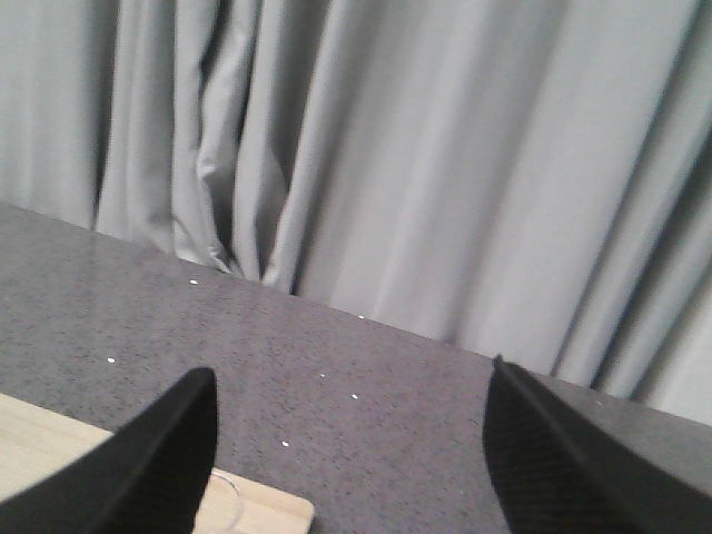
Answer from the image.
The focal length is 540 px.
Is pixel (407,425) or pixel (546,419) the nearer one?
pixel (546,419)
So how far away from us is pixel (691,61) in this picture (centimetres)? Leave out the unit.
53.4
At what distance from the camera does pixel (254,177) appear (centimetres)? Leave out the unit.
65.2
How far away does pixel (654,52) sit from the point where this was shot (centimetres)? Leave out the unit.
53.0
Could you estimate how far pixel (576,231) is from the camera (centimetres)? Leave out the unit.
60.8
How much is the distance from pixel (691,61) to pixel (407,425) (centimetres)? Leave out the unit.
44.8
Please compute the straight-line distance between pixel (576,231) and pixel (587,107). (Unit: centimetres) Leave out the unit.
13.3
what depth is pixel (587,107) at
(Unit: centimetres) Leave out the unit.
57.5
